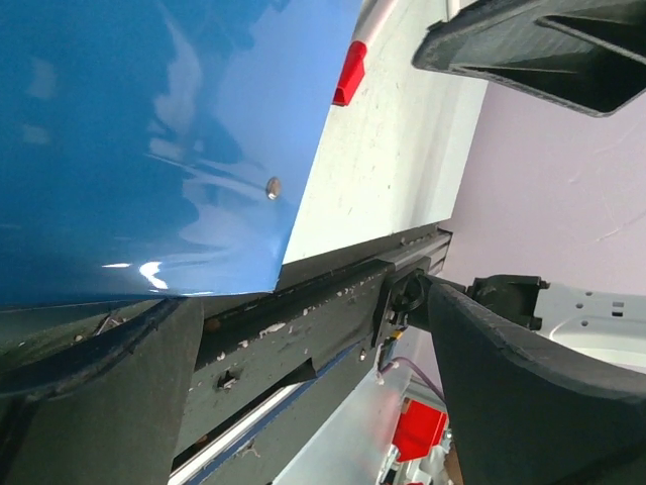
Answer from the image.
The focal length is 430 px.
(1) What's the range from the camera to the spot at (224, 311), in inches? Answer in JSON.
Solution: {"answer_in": 7.9}
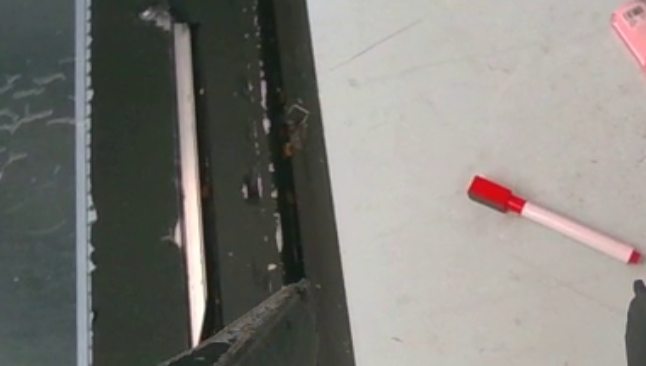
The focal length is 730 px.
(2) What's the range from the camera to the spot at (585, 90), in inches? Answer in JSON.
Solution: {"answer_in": 17.0}
